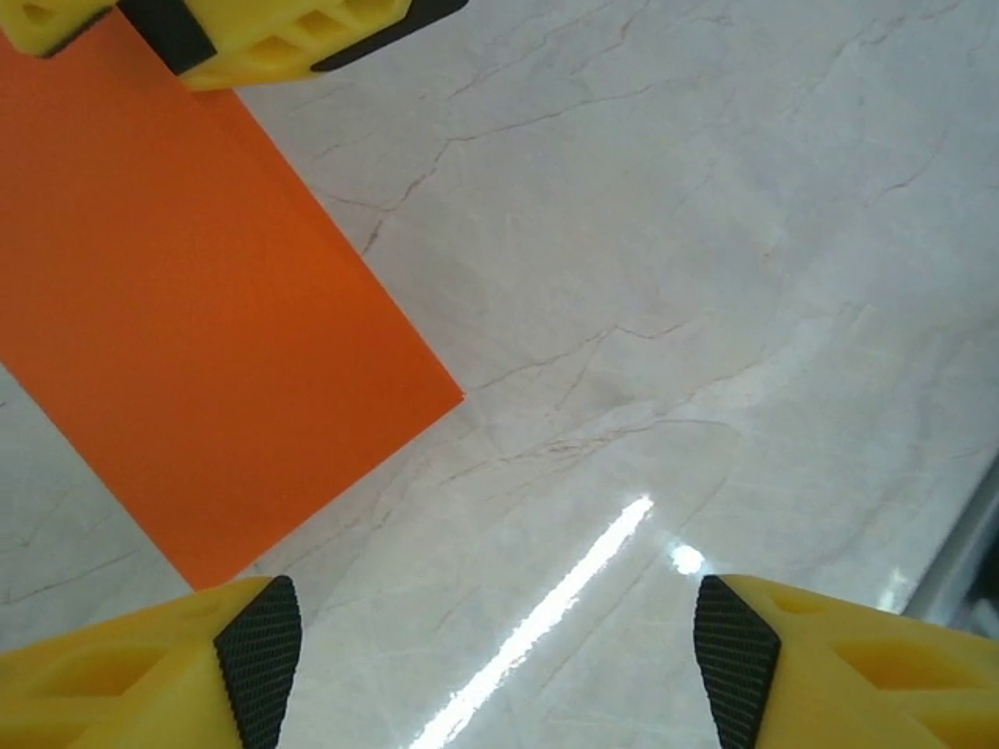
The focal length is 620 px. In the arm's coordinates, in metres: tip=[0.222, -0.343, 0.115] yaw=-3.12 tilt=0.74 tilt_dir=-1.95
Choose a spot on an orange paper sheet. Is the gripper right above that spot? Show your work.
Orange paper sheet: at (195, 326)
Going straight down, the gripper lands at: (387, 562)
Gap right in the picture ≈ -0.057 m
Gap up in the picture ≈ 0.067 m
Picture right, in the arm's axes = (cos(yaw), sin(yaw)) = (cos(-3.12), sin(-3.12)) = (-1.000, -0.022)
Picture up, in the arm's axes = (-sin(yaw), cos(yaw)) = (0.022, -1.000)
Move = gap right × picture right + gap up × picture up = -0.057 × (-1.000, -0.022) + 0.067 × (0.022, -1.000) = (0.058, -0.066) m
Target = tip + move = (0.222, -0.343) + (0.058, -0.066) = (0.280, -0.409) m
Length of the move = √(0.058² + (-0.066)²) = 0.088 m
Lined up (within 0.02 m)? 0.088 ≥ 0.02, so no
